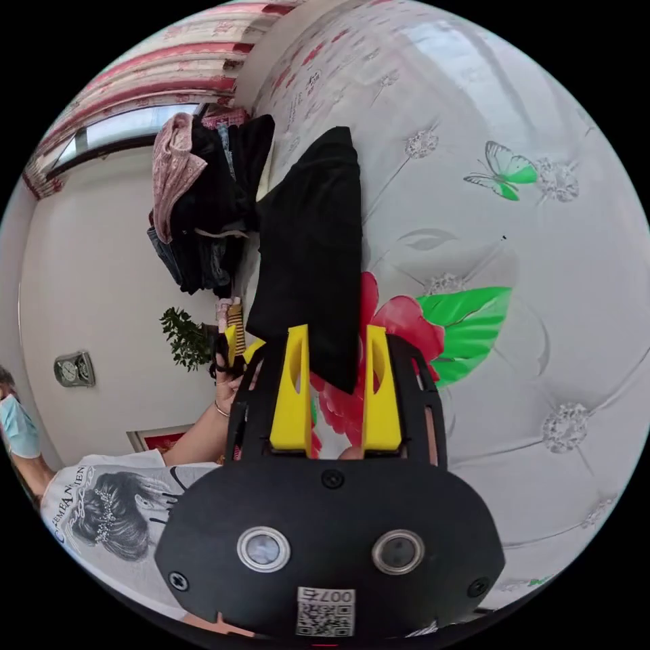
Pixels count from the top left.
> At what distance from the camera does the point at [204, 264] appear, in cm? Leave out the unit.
82.0
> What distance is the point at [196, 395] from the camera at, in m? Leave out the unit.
1.609
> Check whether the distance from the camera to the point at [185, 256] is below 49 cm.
No.
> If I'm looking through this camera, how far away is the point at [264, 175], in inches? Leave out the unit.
19.2
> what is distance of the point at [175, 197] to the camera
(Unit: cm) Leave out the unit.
35.7
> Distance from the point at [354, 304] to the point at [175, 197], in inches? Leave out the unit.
23.5
